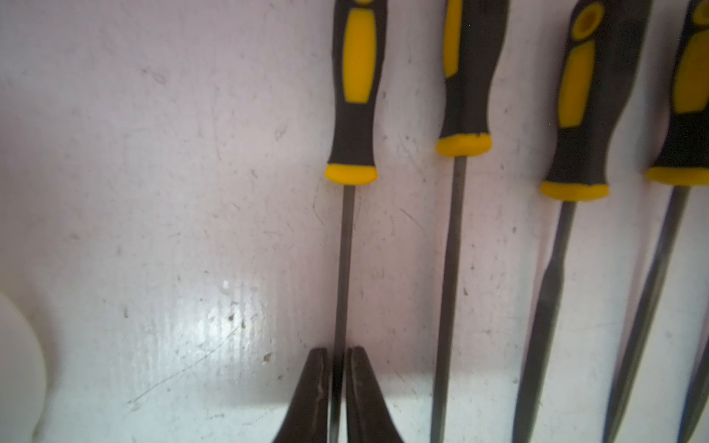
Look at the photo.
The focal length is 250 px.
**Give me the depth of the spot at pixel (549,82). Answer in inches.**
Maybe 3.5 in.

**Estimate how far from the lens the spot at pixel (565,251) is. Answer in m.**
Roughly 0.096 m from the viewpoint.

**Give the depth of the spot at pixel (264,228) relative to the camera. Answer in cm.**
It's 9.0 cm away.

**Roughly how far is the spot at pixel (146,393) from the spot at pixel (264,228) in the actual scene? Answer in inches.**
The distance is about 3.1 in.

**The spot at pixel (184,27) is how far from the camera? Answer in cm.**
I'd say 8.0 cm.

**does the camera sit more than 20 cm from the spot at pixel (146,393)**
no

